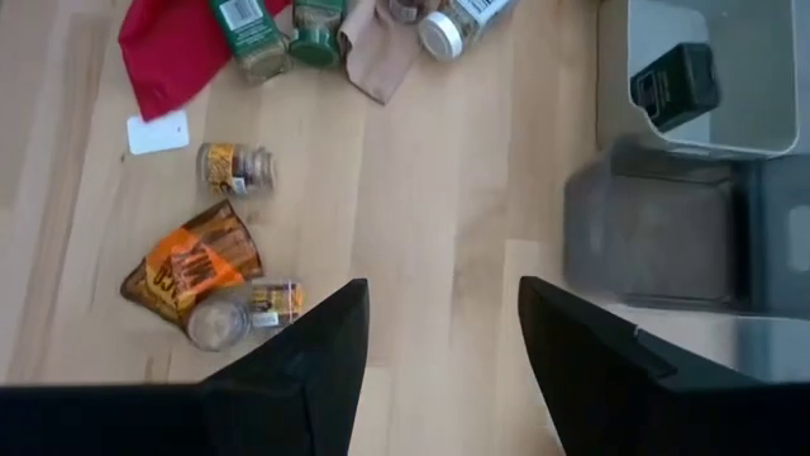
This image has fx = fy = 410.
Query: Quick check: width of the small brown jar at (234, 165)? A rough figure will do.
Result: 4 centimeters
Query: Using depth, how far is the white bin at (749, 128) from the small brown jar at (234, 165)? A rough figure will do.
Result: 47 centimeters
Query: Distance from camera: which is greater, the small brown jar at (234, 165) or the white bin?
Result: the white bin
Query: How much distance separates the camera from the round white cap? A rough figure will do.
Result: 37 centimeters
